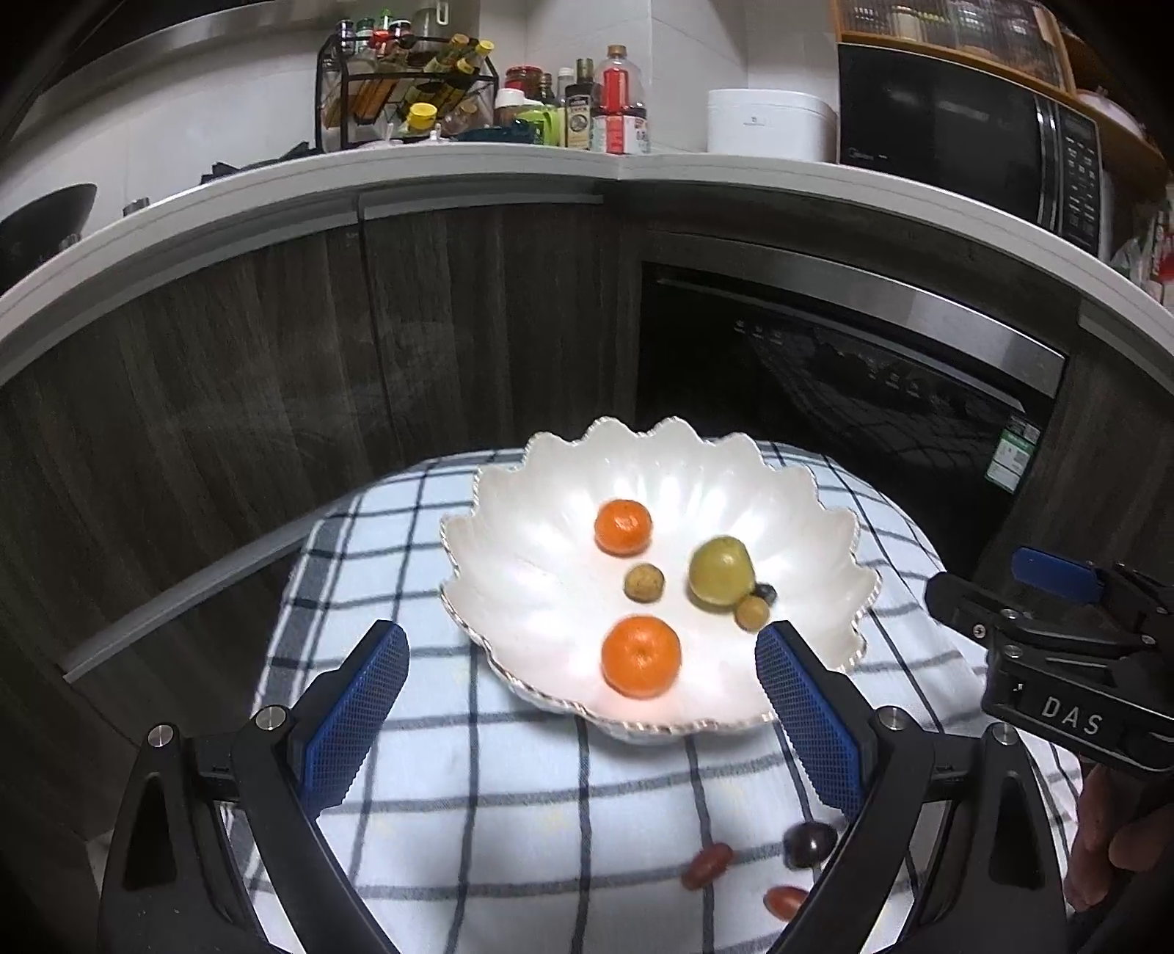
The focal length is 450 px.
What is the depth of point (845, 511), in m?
0.289
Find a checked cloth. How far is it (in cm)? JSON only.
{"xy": [491, 823], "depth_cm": 18.8}
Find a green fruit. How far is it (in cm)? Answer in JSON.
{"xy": [719, 568], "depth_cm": 28.3}
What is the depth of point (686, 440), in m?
0.388
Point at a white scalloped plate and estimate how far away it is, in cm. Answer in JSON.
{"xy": [532, 591], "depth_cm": 31.5}
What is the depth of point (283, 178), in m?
0.262
